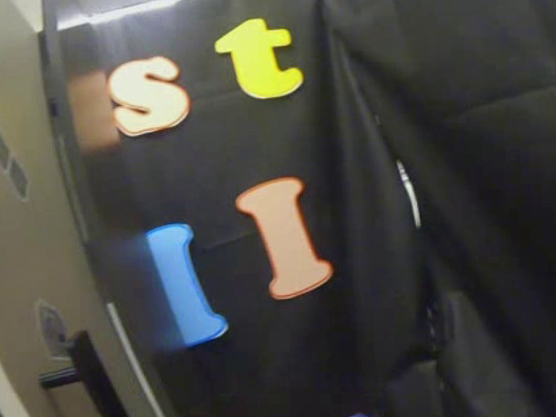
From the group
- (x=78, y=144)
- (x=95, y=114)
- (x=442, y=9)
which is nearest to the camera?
(x=78, y=144)

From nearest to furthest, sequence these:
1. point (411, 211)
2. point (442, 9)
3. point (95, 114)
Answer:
point (95, 114) → point (442, 9) → point (411, 211)

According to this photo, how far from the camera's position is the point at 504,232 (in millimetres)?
721

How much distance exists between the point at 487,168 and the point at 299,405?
0.81 metres

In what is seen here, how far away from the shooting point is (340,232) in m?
1.07

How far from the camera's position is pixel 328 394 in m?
1.02

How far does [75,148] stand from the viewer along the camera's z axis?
38.1 cm

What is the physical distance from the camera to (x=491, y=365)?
0.85 metres

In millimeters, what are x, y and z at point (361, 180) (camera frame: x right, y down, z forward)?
(213, -85, 1074)

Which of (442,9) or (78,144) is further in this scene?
(442,9)

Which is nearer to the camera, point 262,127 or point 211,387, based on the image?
point 211,387

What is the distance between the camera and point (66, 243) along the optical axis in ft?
1.07

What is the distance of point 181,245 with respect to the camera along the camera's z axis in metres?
0.91

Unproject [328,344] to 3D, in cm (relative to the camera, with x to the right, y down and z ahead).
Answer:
(13.1, 39.7, 103.6)

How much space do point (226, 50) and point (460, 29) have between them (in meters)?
0.61

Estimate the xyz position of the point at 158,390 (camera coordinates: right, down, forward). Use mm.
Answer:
(-127, 208, 385)

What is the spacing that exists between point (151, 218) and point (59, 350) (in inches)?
28.74

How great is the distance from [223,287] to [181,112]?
490mm

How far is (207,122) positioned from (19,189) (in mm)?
790

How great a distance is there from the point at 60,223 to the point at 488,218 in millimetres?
733

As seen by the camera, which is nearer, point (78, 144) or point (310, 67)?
point (78, 144)

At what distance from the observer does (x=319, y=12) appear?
113.2 centimetres

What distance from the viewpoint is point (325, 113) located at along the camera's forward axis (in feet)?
3.60
